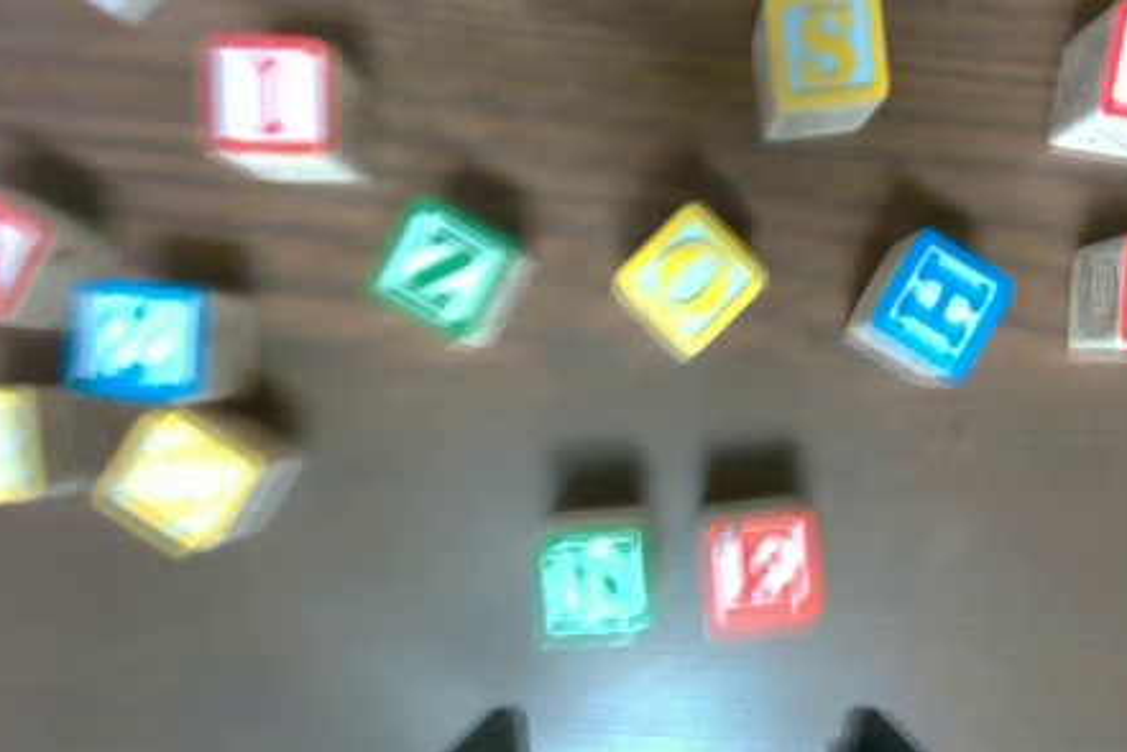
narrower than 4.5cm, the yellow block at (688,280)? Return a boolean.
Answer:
true
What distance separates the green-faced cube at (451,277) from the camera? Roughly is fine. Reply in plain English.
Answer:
The green-faced cube at (451,277) sits about 22cm away.
